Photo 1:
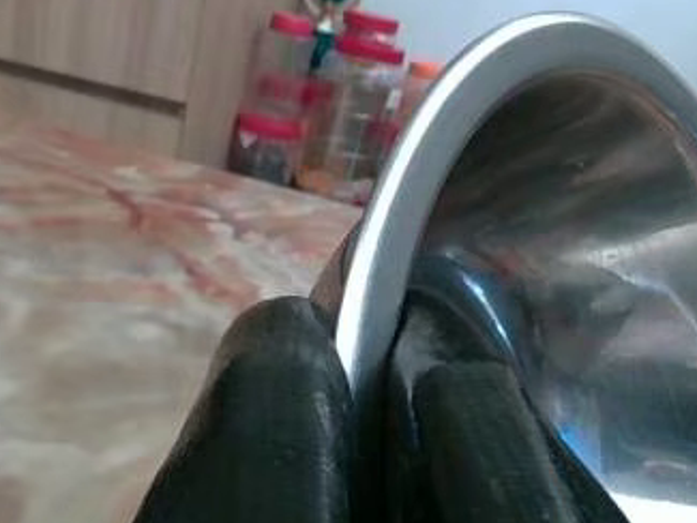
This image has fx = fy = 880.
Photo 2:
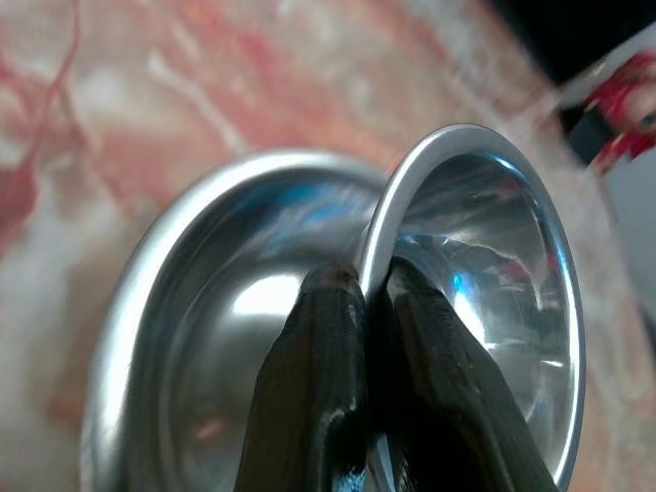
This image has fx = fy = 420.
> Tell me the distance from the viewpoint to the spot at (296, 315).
7.1 cm.
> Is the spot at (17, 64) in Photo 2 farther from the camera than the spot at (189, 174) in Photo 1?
Nope.
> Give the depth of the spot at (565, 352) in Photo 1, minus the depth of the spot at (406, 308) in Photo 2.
10.2 cm.
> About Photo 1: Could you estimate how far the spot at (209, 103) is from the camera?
122.5 cm.
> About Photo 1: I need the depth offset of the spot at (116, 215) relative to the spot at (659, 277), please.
49.6 cm.
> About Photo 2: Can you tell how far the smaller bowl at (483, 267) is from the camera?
16.7 cm.
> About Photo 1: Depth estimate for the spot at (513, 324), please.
17.2 cm.
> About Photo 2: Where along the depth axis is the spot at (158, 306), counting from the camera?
12.0 cm.
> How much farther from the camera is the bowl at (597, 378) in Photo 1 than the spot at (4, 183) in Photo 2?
5.5 cm.
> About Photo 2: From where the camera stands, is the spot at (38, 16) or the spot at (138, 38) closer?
The spot at (38, 16).
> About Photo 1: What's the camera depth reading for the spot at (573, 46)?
11.9 cm.
